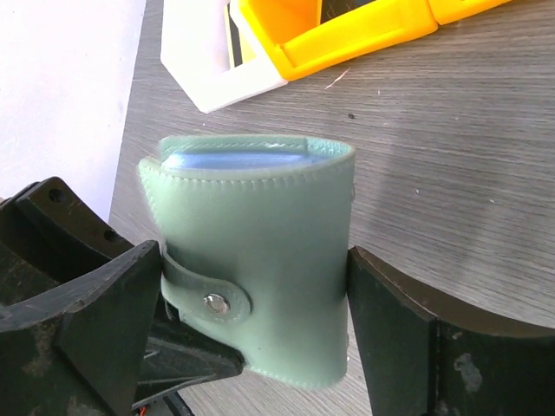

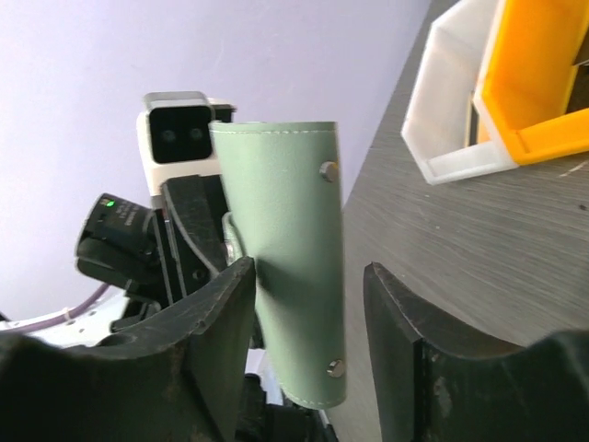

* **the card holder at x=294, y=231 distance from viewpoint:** 132 millimeters.
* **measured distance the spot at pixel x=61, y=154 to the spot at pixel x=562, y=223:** 725 millimeters.
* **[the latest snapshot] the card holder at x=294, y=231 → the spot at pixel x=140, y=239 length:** 209 millimeters.
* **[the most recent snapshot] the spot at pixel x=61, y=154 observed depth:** 687 millimeters.
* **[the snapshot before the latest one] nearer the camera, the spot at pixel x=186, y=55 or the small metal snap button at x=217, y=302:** The small metal snap button at x=217, y=302.
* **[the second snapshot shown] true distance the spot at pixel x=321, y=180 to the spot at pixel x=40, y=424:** 100 millimeters.
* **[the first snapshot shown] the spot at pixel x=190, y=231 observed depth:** 126 millimeters.
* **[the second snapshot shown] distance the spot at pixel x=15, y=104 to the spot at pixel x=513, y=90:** 717 millimeters.
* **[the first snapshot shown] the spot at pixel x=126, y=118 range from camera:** 605 millimeters.
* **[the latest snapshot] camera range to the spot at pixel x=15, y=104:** 657 millimeters.
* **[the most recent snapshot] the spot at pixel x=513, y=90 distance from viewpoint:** 307 millimeters.
